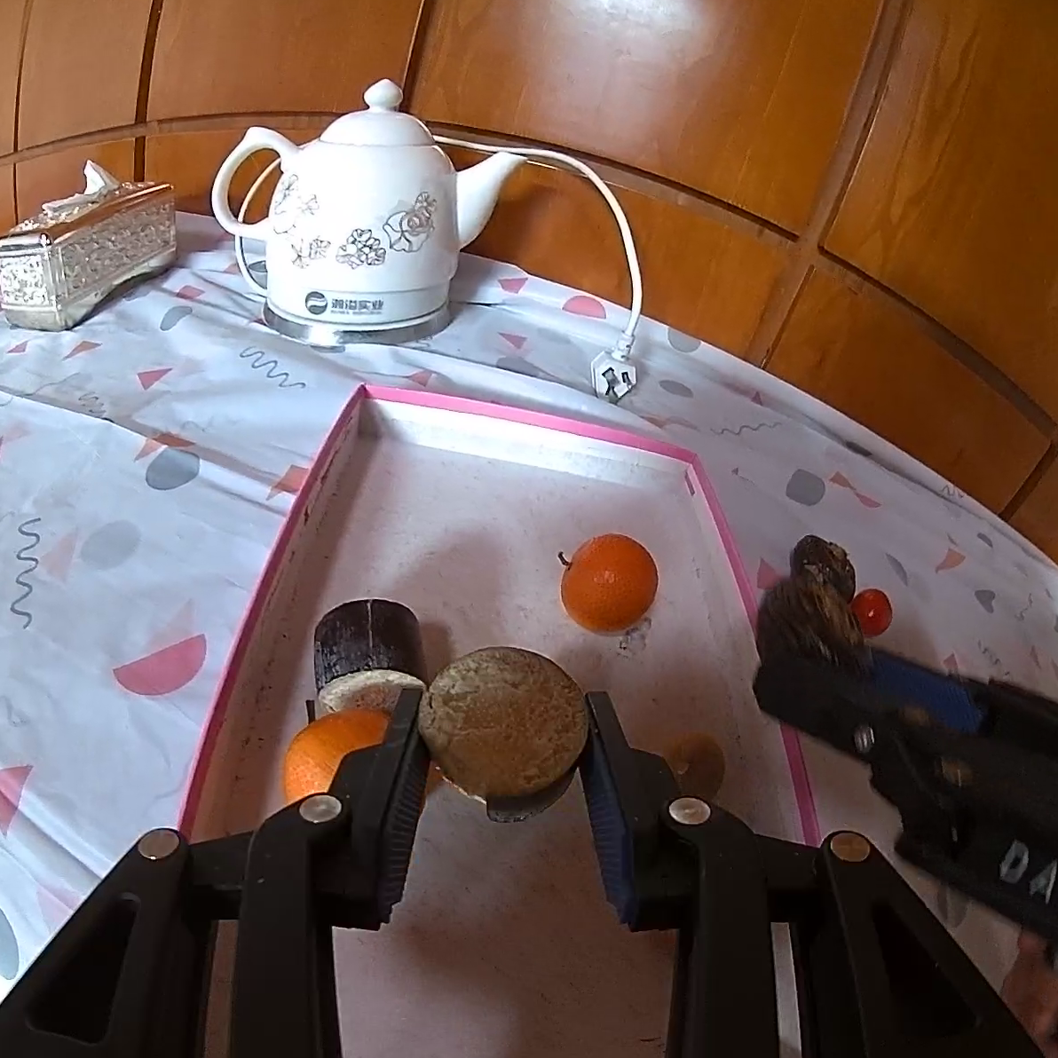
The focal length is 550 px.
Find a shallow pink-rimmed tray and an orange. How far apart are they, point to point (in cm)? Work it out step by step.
Shallow pink-rimmed tray: at (503, 977), depth ~ 12.2 cm
Orange: at (611, 577), depth ~ 19.4 cm
Difference across the image ~ 11.9 cm
Depth difference = 19.4 - 12.2 = 7.2 cm
Straight-line distance = sqrt(difference across the image**2 + depth difference**2) = sqrt(11.9**2 + 7.2**2) = 13.9 cm
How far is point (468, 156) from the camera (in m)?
0.389
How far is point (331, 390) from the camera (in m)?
0.284
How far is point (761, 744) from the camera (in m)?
0.181
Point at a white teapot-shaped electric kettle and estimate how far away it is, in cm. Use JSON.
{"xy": [370, 220], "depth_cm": 29.2}
